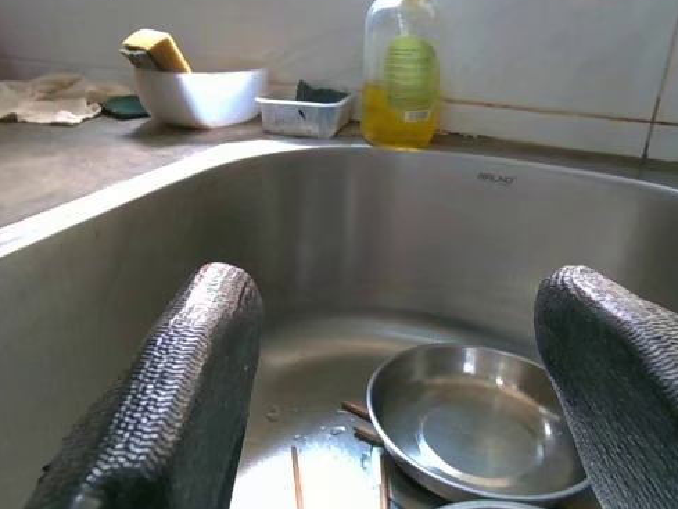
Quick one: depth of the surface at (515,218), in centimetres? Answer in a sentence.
The picture puts the surface at (515,218) at a depth of 48.7 cm.

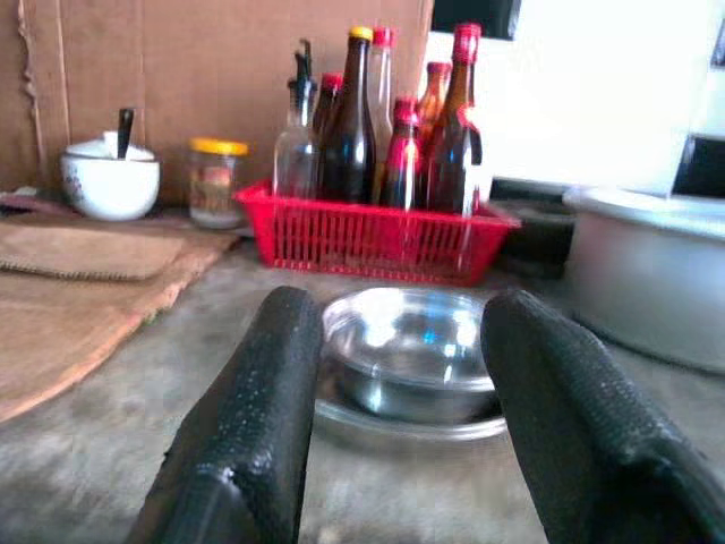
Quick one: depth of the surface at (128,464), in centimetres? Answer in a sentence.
The picture puts the surface at (128,464) at a depth of 21.2 cm.

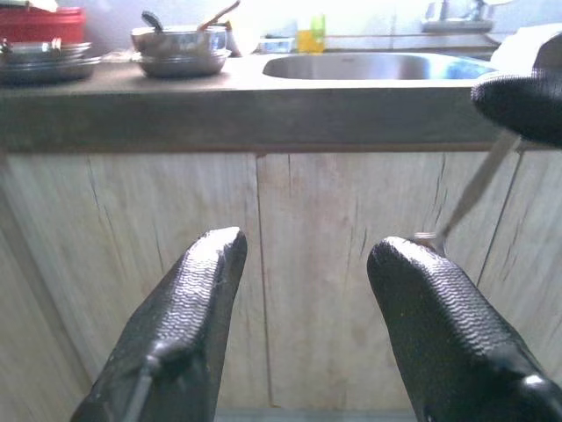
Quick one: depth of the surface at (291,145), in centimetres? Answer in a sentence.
The picture puts the surface at (291,145) at a depth of 50.6 cm.

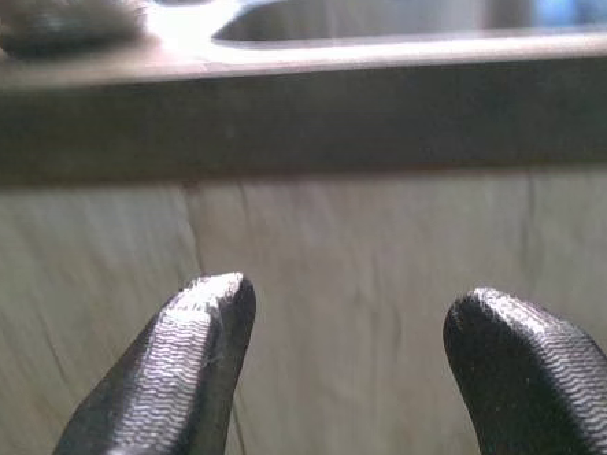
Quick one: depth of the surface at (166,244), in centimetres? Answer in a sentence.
The picture puts the surface at (166,244) at a depth of 49.8 cm.

